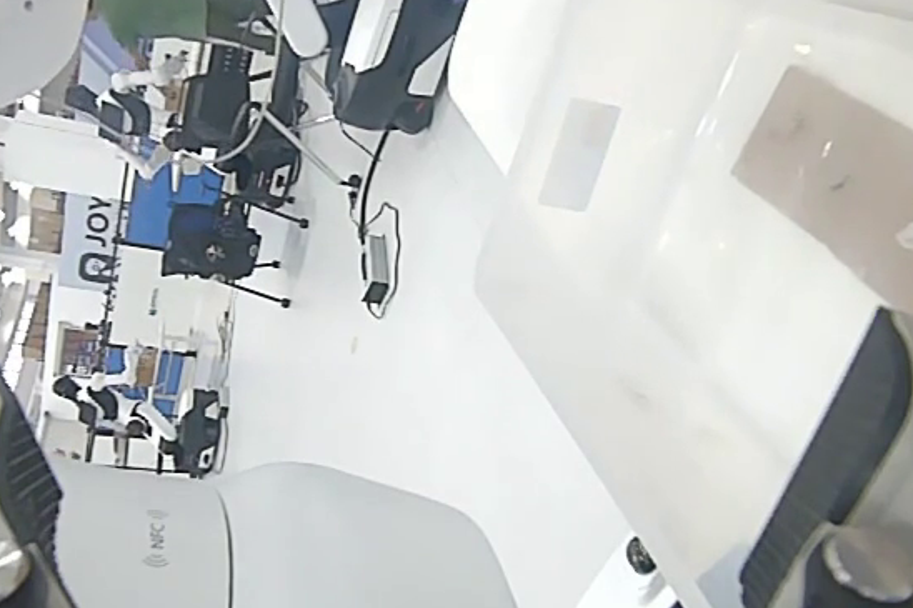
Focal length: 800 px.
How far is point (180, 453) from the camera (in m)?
4.22
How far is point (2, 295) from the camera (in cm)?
534.8
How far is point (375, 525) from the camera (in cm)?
49.9
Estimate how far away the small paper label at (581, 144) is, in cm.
41.5
